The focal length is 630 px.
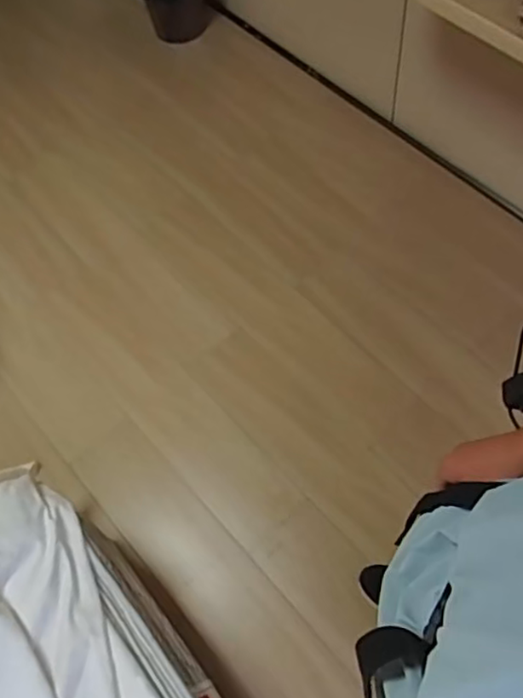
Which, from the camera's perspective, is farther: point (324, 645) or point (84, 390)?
point (84, 390)

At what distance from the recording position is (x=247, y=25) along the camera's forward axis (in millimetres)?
2603

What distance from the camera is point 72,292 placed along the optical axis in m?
1.86

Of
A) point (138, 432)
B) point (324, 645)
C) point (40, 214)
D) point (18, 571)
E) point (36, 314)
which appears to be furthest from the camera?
point (40, 214)

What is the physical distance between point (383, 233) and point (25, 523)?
4.542 feet

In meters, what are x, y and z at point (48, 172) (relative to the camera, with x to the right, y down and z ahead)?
(-0.715, -0.593, 2.175)

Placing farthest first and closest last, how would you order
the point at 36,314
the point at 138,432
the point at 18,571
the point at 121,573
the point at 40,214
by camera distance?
the point at 40,214, the point at 36,314, the point at 138,432, the point at 121,573, the point at 18,571

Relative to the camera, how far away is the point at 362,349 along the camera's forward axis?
181.0 centimetres

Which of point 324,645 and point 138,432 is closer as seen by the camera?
point 324,645

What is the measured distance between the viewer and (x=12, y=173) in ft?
7.12

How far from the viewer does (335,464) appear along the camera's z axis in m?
1.61

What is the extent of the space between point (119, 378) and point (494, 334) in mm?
1065

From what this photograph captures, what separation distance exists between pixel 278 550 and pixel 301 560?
0.194ft

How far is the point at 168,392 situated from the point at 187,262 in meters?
0.46

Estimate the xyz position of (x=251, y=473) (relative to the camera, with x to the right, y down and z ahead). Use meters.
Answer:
(-0.024, 0.318, 1.599)

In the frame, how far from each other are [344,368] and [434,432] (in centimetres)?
30.5

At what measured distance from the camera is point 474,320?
6.025 feet

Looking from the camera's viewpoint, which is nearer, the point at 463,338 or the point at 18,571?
the point at 18,571

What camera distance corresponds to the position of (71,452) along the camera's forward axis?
1637 millimetres

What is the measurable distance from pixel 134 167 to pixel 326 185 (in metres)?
0.65

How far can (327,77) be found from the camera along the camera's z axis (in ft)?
8.18

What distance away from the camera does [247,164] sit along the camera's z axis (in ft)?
7.13

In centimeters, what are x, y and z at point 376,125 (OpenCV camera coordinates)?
(40.2, -77.8, 222.4)
